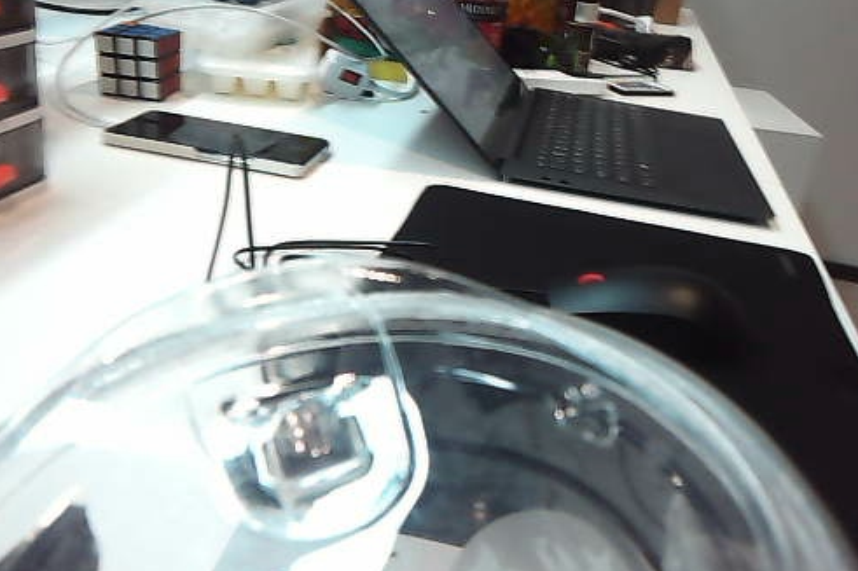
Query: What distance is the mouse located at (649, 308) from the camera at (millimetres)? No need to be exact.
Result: 422
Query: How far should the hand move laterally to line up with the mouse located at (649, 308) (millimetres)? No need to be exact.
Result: right 111
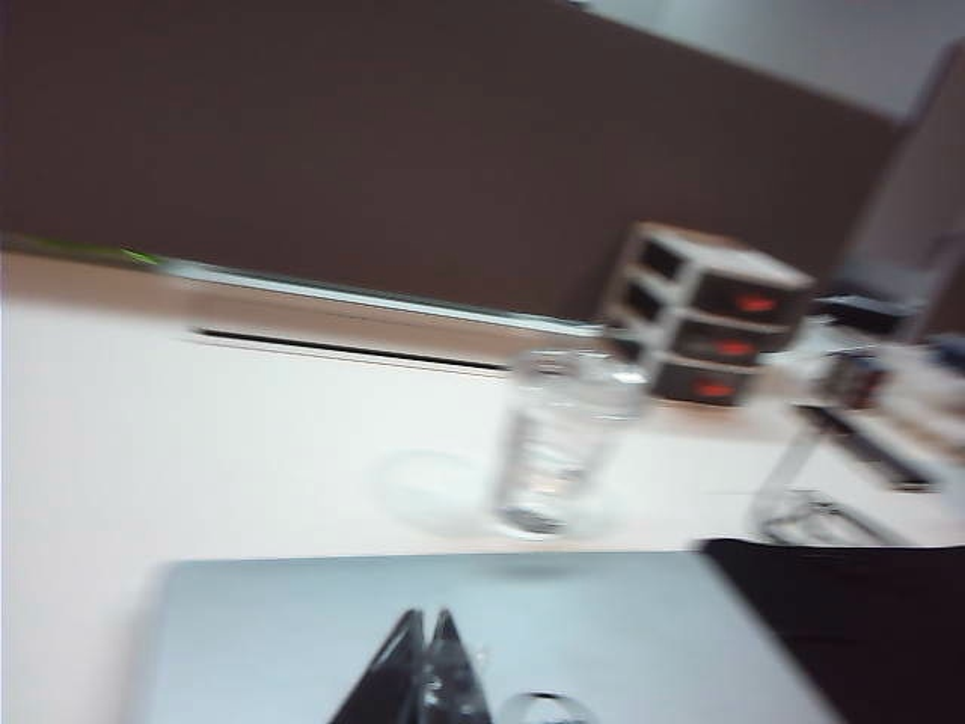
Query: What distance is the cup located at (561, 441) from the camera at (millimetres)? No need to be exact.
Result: 410
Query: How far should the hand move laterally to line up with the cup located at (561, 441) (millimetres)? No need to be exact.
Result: right 46
